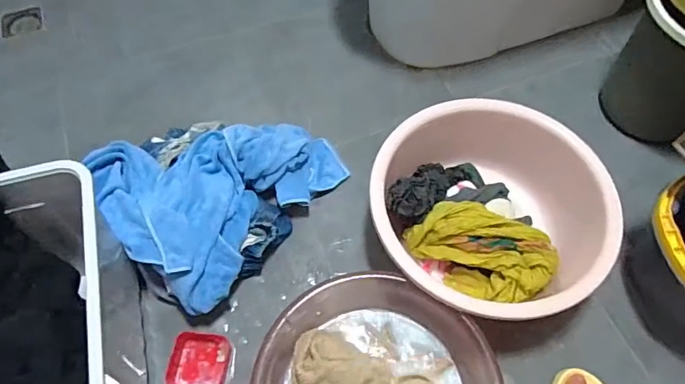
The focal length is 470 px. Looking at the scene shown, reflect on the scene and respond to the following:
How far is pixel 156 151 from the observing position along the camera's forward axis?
2.943 ft

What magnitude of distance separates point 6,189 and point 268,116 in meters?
0.544

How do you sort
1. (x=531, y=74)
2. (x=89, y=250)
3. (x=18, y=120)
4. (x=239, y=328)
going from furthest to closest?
(x=531, y=74) > (x=18, y=120) > (x=239, y=328) > (x=89, y=250)

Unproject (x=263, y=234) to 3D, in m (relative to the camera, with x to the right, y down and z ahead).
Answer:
(-0.138, 0.074, 0.827)

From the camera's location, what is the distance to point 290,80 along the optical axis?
1.112m

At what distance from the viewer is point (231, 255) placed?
775 millimetres

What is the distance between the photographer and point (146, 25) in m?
1.280

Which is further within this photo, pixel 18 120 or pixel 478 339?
pixel 18 120

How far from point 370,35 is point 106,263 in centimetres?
74.8

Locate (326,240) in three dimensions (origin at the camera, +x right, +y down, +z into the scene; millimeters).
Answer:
(-30, 91, 889)

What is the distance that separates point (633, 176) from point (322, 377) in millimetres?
690

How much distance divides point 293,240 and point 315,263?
2.35 inches

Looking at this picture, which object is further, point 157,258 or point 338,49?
point 338,49

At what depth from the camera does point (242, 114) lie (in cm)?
105.3

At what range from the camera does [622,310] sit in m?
0.797

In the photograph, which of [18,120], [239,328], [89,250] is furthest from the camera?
[18,120]

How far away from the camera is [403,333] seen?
2.502ft

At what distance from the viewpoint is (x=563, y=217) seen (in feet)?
2.674

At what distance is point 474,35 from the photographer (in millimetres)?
1086

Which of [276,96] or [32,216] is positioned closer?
[32,216]

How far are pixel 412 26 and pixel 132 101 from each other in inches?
25.34

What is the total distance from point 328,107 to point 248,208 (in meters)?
0.326

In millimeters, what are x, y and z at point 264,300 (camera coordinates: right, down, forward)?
(-137, 191, 832)
